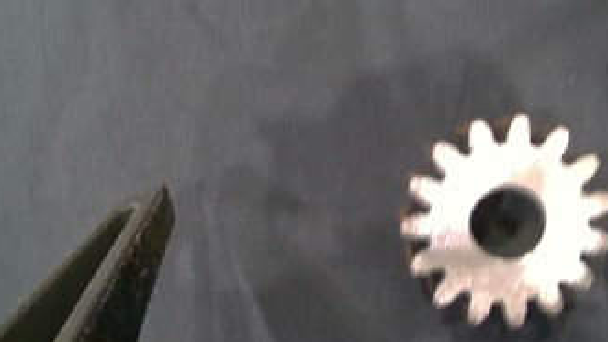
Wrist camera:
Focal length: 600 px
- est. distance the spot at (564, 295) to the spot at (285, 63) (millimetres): 89
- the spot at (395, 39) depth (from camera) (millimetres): 143
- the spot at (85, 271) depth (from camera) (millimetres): 99
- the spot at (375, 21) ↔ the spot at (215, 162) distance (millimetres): 51
